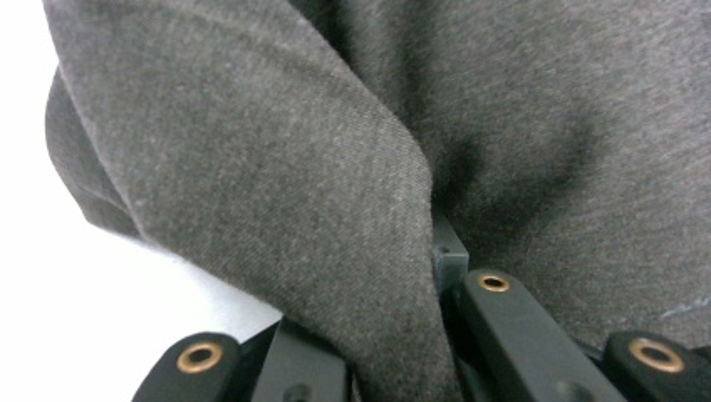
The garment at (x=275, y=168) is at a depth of 6.4 cm.
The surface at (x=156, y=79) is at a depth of 6.4 cm.
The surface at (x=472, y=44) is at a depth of 8.5 cm.
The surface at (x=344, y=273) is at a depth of 6.2 cm.
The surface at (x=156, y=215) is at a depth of 6.3 cm.
